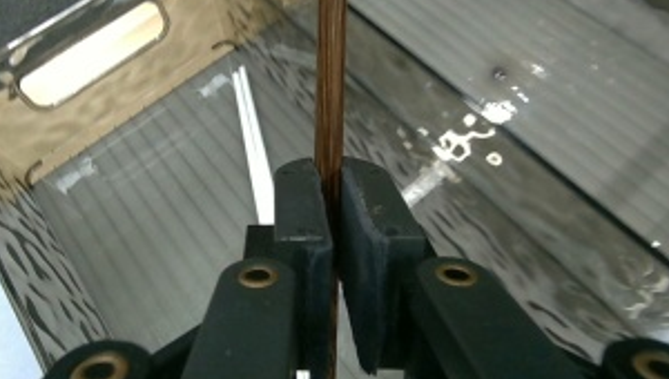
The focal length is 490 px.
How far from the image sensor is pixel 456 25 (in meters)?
0.299

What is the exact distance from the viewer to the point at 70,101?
0.812 feet

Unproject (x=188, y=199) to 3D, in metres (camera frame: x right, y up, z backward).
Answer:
(-0.078, -0.005, -0.253)

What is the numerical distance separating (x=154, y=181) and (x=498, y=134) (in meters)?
0.175

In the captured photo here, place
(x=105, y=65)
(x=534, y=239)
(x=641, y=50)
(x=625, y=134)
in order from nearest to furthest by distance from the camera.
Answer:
1. (x=534, y=239)
2. (x=105, y=65)
3. (x=625, y=134)
4. (x=641, y=50)

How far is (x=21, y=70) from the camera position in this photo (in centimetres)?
21.6

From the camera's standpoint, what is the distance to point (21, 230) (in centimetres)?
20.7

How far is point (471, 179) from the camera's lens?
217 mm

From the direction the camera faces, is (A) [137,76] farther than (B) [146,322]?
Yes

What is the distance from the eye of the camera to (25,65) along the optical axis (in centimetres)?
21.6

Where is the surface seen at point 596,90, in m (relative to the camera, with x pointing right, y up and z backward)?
(0.144, 0.055, -0.280)

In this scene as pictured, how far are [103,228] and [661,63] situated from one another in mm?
322

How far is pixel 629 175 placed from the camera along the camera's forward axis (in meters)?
0.260

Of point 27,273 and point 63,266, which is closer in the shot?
point 27,273

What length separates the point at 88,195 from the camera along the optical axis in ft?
0.834

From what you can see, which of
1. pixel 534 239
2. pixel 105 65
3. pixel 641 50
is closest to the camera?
pixel 534 239

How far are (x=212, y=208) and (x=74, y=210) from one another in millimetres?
77

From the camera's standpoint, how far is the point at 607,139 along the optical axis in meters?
0.267

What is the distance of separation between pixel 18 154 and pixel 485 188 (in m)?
0.238

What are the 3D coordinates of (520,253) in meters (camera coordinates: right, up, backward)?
(0.080, -0.027, -0.222)

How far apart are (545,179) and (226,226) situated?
0.149 metres

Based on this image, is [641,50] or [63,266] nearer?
[63,266]

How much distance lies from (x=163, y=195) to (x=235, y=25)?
10.8 cm
